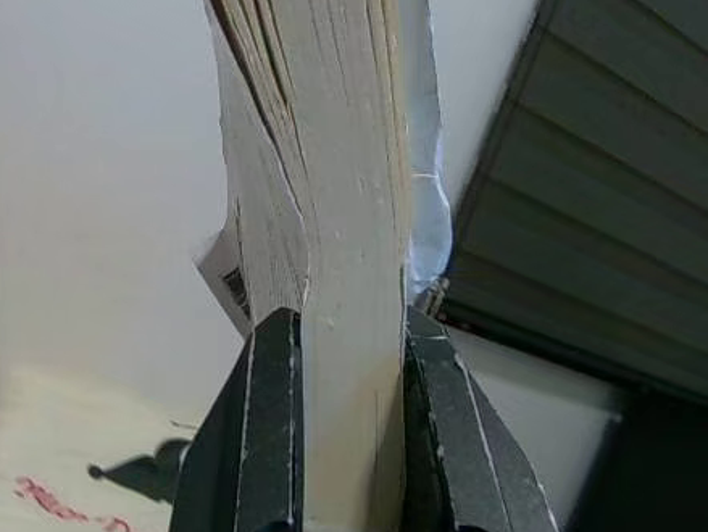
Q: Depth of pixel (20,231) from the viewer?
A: About 0.811 meters from the camera.
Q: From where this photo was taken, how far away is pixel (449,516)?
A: About 0.070 meters from the camera.
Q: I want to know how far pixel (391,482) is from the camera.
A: Its depth is about 0.085 meters.
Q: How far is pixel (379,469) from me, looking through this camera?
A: 0.086 meters from the camera.
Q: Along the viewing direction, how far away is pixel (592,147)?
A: Around 1.091 meters.
